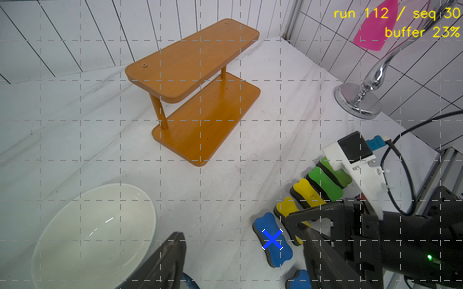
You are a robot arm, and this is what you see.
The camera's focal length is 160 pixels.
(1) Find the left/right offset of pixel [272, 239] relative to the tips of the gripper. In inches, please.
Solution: 2 right
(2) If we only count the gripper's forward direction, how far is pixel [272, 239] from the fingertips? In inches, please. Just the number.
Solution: 4
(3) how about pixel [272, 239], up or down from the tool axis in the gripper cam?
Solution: down
